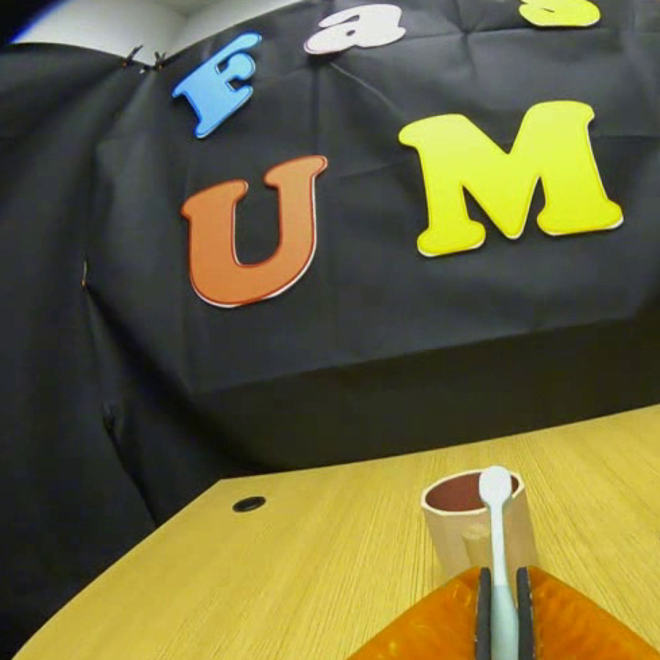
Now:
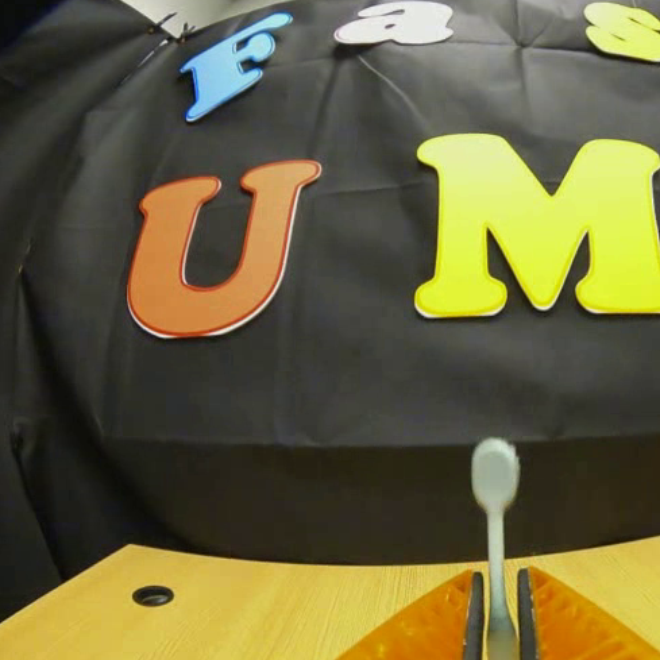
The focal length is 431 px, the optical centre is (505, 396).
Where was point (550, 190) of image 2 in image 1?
[506, 150]
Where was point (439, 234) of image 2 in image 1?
[426, 195]
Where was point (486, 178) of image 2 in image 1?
[455, 148]
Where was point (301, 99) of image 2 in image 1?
[293, 106]
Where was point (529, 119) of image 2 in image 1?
[482, 95]
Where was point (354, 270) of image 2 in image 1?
[368, 231]
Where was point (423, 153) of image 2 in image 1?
[403, 137]
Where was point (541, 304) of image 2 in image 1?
[512, 234]
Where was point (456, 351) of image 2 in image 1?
[454, 278]
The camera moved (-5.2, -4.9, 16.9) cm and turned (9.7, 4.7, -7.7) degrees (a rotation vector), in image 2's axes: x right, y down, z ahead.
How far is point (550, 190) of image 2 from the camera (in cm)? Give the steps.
Match in image 1: (506, 150)
Lens distortion: too large to triangulate
Estimated depth: about 48.8 cm
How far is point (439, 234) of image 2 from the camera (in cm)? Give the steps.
Match in image 1: (426, 195)
Lens distortion: too large to triangulate
Estimated depth: about 47.2 cm
